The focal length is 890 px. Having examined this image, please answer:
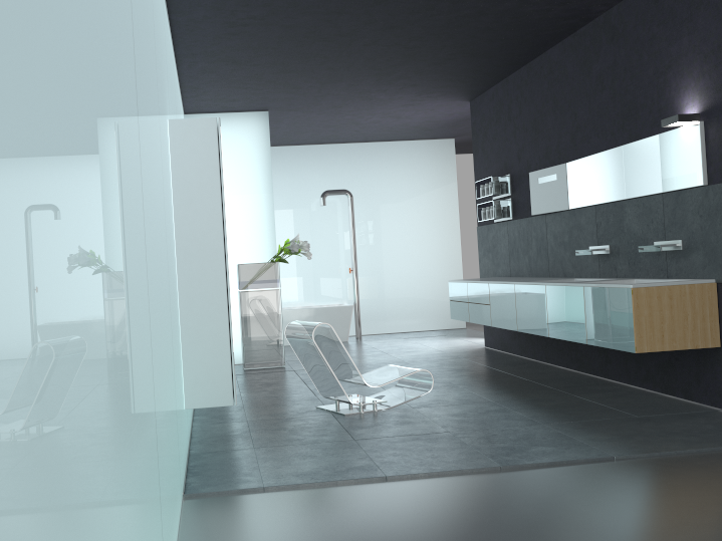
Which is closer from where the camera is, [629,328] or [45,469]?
[45,469]

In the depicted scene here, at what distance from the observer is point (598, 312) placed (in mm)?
7988

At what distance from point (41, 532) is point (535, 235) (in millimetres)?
10536

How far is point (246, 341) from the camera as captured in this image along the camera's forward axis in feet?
40.8

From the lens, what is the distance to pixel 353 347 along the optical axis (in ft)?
49.0

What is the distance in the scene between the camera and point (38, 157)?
4.43 ft

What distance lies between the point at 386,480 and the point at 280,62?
6.00 m

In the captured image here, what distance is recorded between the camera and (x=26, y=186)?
1245 millimetres

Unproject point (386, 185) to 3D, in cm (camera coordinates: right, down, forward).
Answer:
(49, -168, 1751)

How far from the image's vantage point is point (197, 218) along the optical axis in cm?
674

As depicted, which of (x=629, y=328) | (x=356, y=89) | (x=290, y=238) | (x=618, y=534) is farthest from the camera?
(x=290, y=238)

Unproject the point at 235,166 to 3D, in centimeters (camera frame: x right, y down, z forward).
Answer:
(-188, -156, 1321)

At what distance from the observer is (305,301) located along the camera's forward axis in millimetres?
17222

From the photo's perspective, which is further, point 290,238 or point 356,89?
point 290,238

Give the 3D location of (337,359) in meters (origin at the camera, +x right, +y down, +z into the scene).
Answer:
(-0.22, 0.85, 8.49)

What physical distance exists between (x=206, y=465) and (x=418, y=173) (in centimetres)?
1192

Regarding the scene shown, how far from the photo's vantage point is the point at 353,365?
826cm

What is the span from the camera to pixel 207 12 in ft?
26.6

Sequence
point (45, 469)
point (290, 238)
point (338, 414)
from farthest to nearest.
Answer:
point (290, 238) > point (338, 414) > point (45, 469)

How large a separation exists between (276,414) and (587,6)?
5.02 meters

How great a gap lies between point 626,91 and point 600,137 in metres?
0.70

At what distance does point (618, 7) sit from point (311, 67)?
361 centimetres

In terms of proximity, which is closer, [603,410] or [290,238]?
[603,410]
